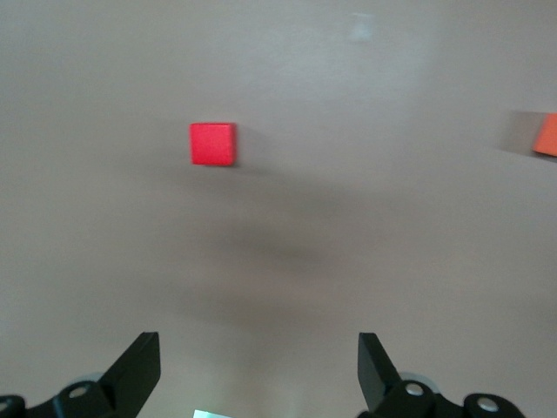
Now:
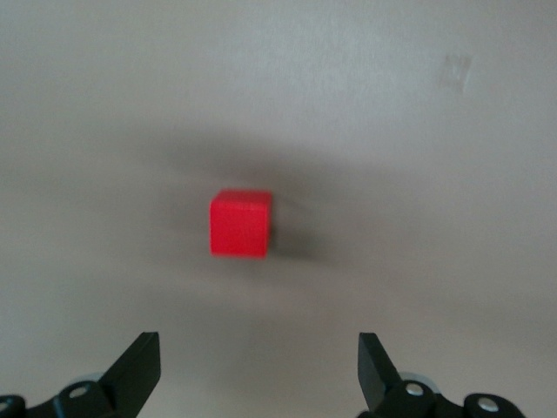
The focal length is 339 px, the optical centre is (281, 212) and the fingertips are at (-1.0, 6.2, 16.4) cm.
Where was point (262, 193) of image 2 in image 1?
[228, 123]
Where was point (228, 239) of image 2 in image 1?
[204, 152]
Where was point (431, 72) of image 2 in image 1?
[345, 27]
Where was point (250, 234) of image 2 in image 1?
[220, 147]
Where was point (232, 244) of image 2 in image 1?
[207, 155]
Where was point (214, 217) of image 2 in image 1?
[193, 134]
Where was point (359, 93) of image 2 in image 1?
[294, 45]
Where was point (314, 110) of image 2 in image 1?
[263, 59]
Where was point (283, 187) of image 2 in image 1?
[244, 119]
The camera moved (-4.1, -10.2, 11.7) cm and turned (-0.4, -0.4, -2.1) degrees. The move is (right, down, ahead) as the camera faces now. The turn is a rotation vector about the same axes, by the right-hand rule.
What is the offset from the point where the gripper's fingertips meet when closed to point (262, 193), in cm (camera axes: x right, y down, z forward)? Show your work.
Match in image 1: (228, 123)
Lens distortion: small
With the camera's turn undone = (228, 123) rotated by (0.4, 0.4, 2.1) degrees = (234, 119)
Disparity in y = 119 - 193 = -74 px
Pixels from centre = 119 - 212 = -93 px
Depth = (focal length * move down - pixels from centre * move ahead) / disparity = (339 * (-10.2) - (-93) * 11.7) / (-74) = (-3457.8 - (-1088.1)) / (-74) = -2369.7 / (-74) = 32.0 cm
Right of the camera = (x - centre x) * depth / focal length = (262 - 281) * 32.0 / 339 = -1.8 cm
Down from the camera = (y - centre y) * depth / focal length = (193 - 212) * 32.0 / 339 = -1.8 cm
Offset = (right, down, depth) - fingertips = (-1.8, -1.8, 32.0) - (-1.0, 6.2, 16.4) = (-0.8, -8.0, 15.6) cm
If I closed now, would that point be between the fingertips? no
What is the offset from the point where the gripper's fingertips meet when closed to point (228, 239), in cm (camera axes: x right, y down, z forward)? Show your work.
Match in image 1: (204, 152)
Lens distortion: small
With the camera's turn undone = (204, 152) rotated by (0.4, 0.4, 2.1) degrees = (209, 147)
Disparity in y = 147 - 239 = -92 px
Pixels from centre = 147 - 212 = -65 px
Depth = (focal length * move down - pixels from centre * move ahead) / disparity = (339 * (-10.2) - (-65) * 11.7) / (-92) = (-3457.8 - (-760.5)) / (-92) = -2697.3 / (-92) = 29.3 cm
Right of the camera = (x - centre x) * depth / focal length = (228 - 281) * 29.3 / 339 = -4.6 cm
Down from the camera = (y - centre y) * depth / focal length = (239 - 212) * 29.3 / 339 = 2.3 cm
Offset = (right, down, depth) - fingertips = (-4.6, 2.3, 29.3) - (-1.0, 6.2, 16.4) = (-3.6, -3.9, 12.9) cm
If I closed now, would that point be between the fingertips? no
